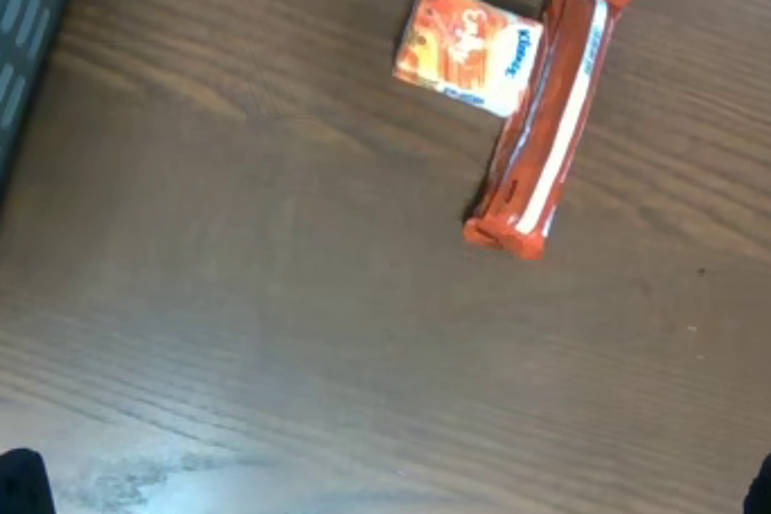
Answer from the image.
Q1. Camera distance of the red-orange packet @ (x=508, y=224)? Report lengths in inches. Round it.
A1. 17 in

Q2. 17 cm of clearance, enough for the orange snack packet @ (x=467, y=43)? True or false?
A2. True

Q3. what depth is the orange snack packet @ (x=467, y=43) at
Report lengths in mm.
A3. 416 mm

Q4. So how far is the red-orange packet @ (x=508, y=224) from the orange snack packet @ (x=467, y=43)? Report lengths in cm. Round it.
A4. 11 cm

